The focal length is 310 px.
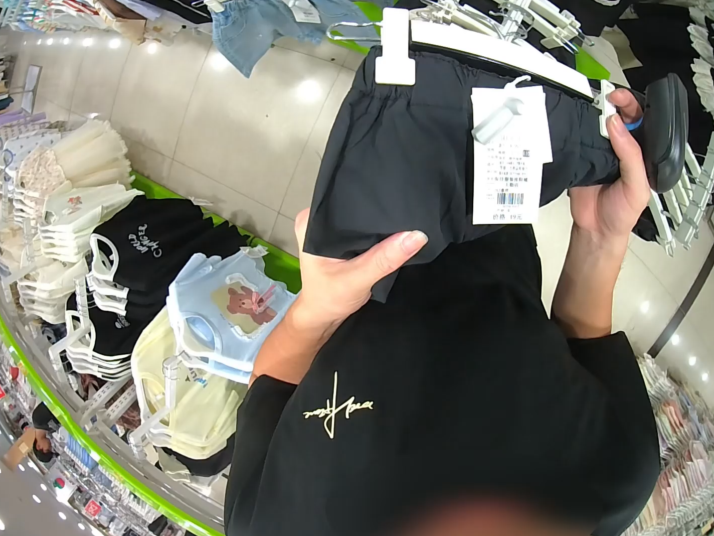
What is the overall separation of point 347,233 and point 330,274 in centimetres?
4.0

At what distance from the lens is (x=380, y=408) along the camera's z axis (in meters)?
0.23

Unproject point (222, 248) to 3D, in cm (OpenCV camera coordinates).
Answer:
(-49.4, -7.1, 106.2)

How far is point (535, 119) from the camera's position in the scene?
177 millimetres

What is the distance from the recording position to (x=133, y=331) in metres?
0.82

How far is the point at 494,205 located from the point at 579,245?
14.3 centimetres

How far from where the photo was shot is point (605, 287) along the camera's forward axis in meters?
0.28

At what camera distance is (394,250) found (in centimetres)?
21.7

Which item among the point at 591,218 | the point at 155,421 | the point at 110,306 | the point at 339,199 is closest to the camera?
the point at 339,199

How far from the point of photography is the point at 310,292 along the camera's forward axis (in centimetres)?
25.9

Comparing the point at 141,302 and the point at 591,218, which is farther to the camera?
the point at 141,302

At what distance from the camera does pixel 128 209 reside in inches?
35.45

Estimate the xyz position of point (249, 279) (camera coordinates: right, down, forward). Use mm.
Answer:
(-377, 42, 1044)

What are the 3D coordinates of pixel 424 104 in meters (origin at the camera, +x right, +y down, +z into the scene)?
(0.043, -0.104, 0.173)

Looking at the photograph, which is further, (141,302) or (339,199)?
(141,302)

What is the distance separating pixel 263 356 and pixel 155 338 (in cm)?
57.8

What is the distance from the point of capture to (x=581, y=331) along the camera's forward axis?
12.60 inches

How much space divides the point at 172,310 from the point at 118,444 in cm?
52.8

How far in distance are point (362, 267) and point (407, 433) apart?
5.01 inches

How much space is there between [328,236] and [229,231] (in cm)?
109.3

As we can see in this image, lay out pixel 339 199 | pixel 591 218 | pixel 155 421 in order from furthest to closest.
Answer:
pixel 155 421 > pixel 591 218 > pixel 339 199

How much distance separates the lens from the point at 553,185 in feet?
0.65
